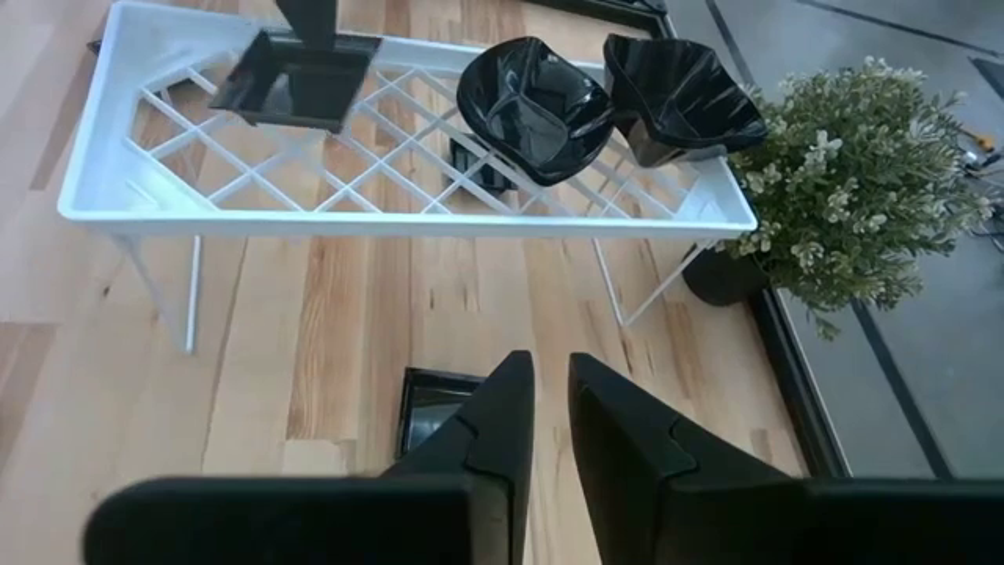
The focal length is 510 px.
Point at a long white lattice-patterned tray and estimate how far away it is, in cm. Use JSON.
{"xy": [173, 142], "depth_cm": 23.8}
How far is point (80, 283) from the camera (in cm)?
32.3
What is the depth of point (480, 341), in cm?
39.1
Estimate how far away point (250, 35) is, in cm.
27.3
